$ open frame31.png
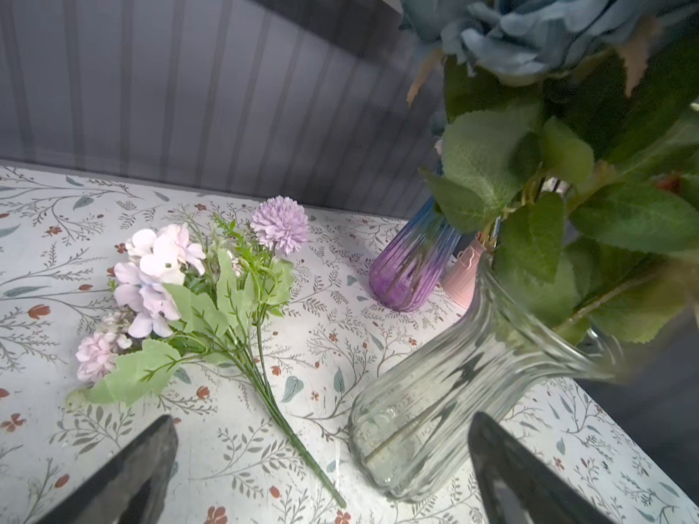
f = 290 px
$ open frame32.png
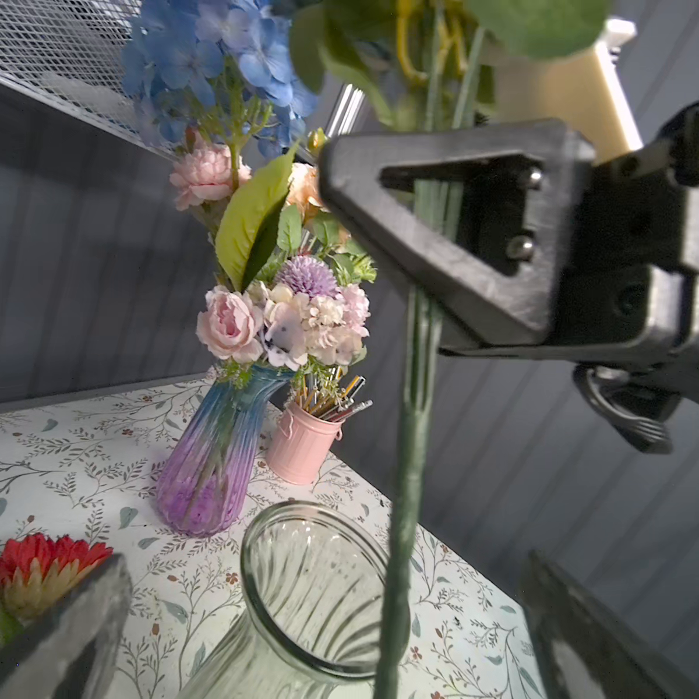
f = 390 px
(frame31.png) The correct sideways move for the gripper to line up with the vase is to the right.
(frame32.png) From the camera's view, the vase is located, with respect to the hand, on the left.
